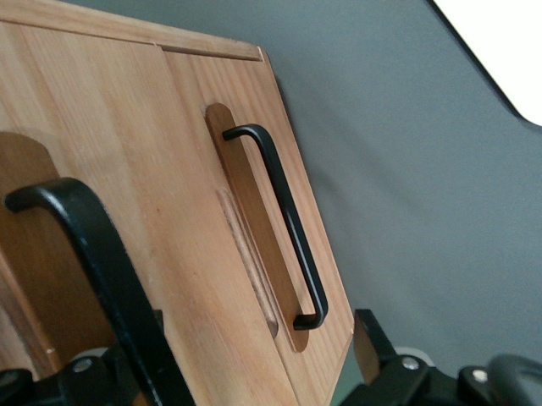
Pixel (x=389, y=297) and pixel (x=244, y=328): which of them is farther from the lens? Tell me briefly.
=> Pixel (x=389, y=297) is farther.
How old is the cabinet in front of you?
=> Can't tell from the photo.
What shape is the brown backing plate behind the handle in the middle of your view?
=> A long strip with rounded ends.
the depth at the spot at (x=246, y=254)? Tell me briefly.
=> About 9.1 inches from the camera.
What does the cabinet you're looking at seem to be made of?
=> Light-coloured wood.
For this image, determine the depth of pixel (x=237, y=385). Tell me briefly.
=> That's 7.7 inches.
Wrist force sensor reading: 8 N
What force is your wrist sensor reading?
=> My wrist force sensor reads 8 N.
